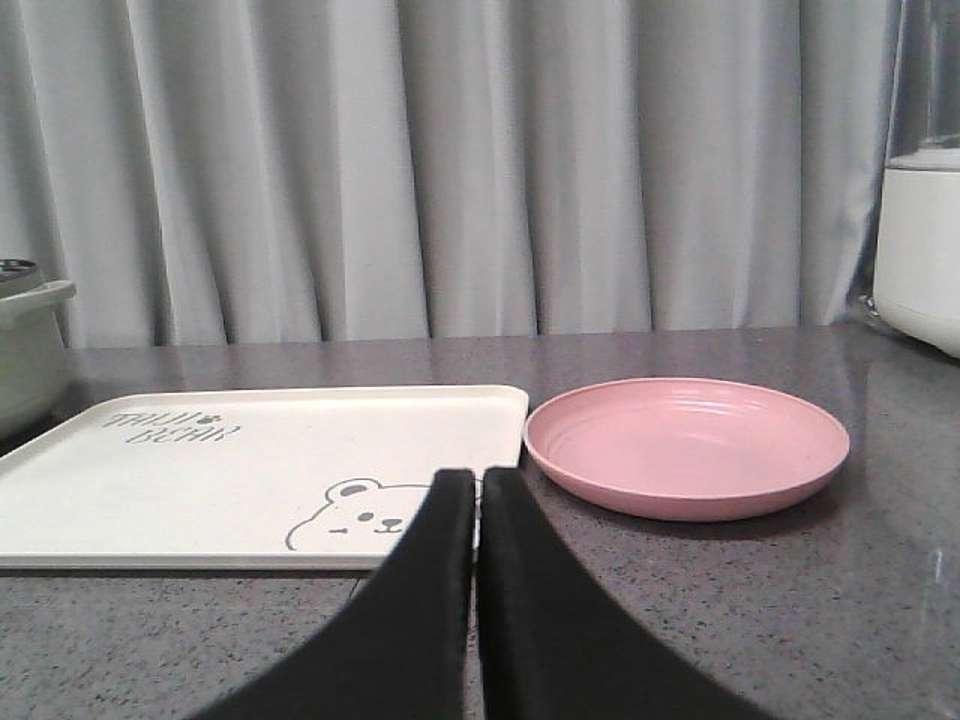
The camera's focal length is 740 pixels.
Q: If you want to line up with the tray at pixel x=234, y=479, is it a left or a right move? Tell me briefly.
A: To line up with the tray at pixel x=234, y=479, the gripper must shift left.
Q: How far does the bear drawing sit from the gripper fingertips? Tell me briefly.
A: The gap between the jaw tips and the bear drawing is about 0.344 metres.
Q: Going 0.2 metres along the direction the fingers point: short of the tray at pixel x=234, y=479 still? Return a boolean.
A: True
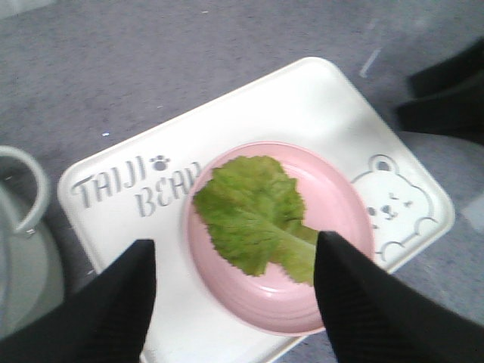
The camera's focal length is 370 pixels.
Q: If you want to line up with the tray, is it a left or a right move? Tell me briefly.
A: To line up with the tray, the gripper must shift left.
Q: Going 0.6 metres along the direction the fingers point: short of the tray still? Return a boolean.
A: False
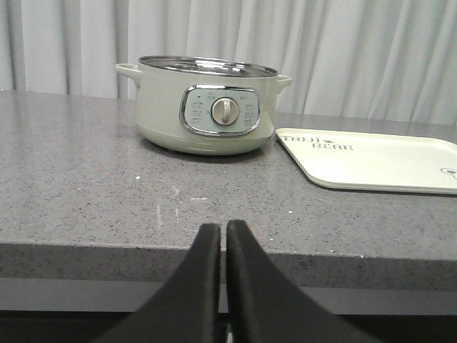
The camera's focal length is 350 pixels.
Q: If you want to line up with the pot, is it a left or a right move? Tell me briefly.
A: To line up with the pot, the gripper must shift left.
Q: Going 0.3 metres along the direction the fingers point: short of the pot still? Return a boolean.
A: True
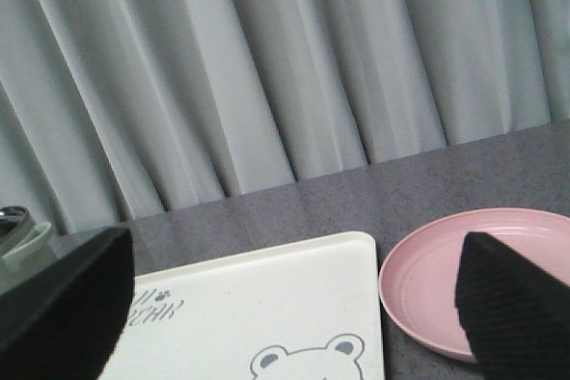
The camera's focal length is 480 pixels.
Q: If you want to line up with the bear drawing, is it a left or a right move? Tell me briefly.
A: To line up with the bear drawing, the gripper must shift right.
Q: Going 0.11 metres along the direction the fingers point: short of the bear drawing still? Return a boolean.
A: True
